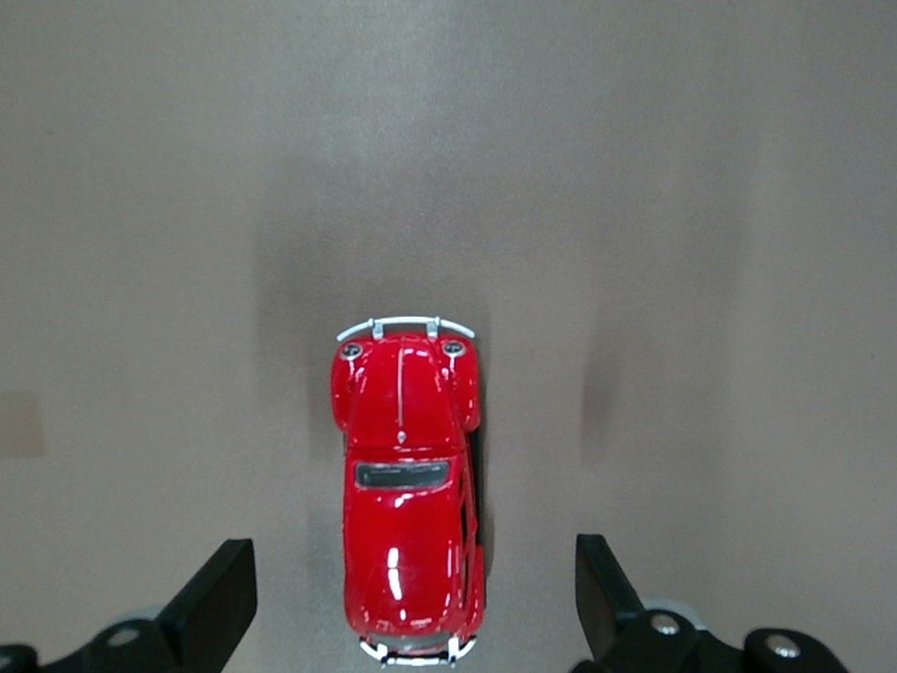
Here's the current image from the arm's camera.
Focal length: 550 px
Q: how much to move the arm left or right and up or down so it lines up with the toy at x=402, y=384
A. left by 4 millimeters; down by 51 millimeters
B. left by 4 millimeters; up by 51 millimeters
A: B.
